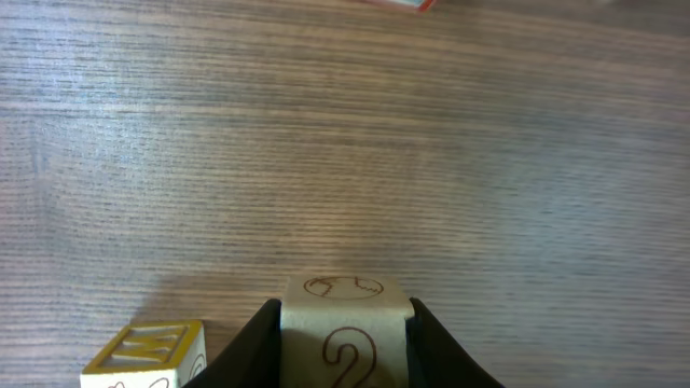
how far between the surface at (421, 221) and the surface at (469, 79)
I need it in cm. around 5.7 centimeters
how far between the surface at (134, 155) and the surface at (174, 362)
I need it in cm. around 7.2 centimeters
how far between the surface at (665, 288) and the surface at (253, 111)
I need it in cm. around 19.4 centimeters
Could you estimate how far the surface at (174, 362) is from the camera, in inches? around 4.4 inches
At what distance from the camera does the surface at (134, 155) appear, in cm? around 12.4 centimeters
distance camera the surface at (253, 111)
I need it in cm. around 12.6 centimeters
